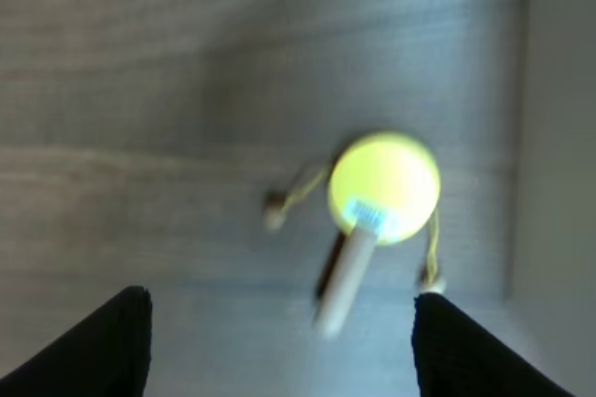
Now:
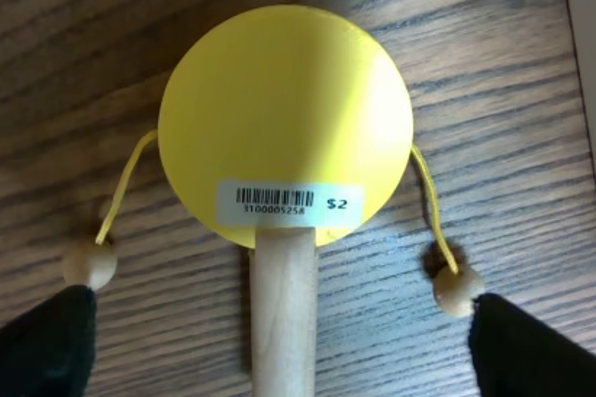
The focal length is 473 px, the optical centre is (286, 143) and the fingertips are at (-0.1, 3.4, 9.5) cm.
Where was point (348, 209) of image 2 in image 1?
[394, 232]
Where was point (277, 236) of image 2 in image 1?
[363, 231]
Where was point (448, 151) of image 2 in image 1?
[445, 226]
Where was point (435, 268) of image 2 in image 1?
[422, 277]
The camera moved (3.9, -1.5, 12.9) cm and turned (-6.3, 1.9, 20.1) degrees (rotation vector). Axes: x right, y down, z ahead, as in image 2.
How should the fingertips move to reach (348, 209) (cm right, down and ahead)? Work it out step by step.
Match in image 1: (394, 232)
Lens distortion: small
Corrected for the turn = (394, 232) rotated by (6.3, -1.9, -20.1) degrees = (391, 141)
Parallax in y = 141 - 209 = -68 px
Pixels from centre = 141 - 143 = -2 px
Depth = (focal length × move down - pixels from centre × move ahead) / parallax = (473 × (-1.5) - (-2) × 12.9) / (-68) = (-709.5 - (-25.8)) / (-68) = -683.7 / (-68) = 10.1 cm
Right of the camera = (x - centre x) × depth / focal length = (348 - 286) × 10.1 / 473 = 1.3 cm
Down from the camera = (y - centre y) × depth / focal length = (209 - 143) × 10.1 / 473 = 1.4 cm
From the fingertips = (right, down, depth) - fingertips = (1.3, 1.4, 10.1) - (-0.1, 3.4, 9.5) = (1.4, -2.0, 0.6) cm
Would the fingertips close on that exact spot? maybe
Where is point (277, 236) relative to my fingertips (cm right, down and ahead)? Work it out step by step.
Match in image 1: (363, 231)
Lens distortion: small
Corrected for the turn = (363, 231) rotated by (6.3, -1.9, -20.1) degrees = (363, 150)
Parallax in x = 363 - 277 = 86 px
Pixels from centre = 363 - 286 = 77 px
Depth = (focal length × move right - pixels from centre × move ahead) / parallax = (473 × 3.9 - 77 × 12.9) / 86 = (1844.7 - 993.3) / 86 = 851.4 / 86 = 9.9 cm
Right of the camera = (x - centre x) × depth / focal length = (277 - 286) × 9.9 / 473 = -0.2 cm
Down from the camera = (y - centre y) × depth / focal length = (236 - 143) × 9.9 / 473 = 1.9 cm
From the fingertips = (right, down, depth) - fingertips = (-0.2, 1.9, 9.9) - (-0.1, 3.4, 9.5) = (-0.1, -1.5, 0.4) cm
Would the fingertips close on that exact spot? maybe
